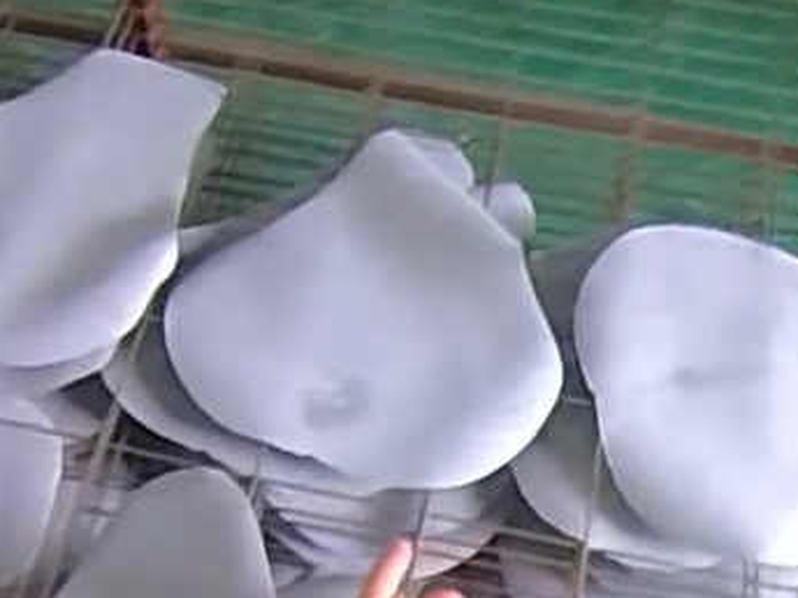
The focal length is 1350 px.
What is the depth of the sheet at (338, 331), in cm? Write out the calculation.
Opposite edges: (235, 434), (515, 234)
Actual span ~ 21.6 cm
Apparent span = sqrt((515 - 235)**2 + (434 - 234)**2) = 344 px
Distance = focal length * actual span / apparent span = 1350 * 21.6 / 344 = 84.8 cm
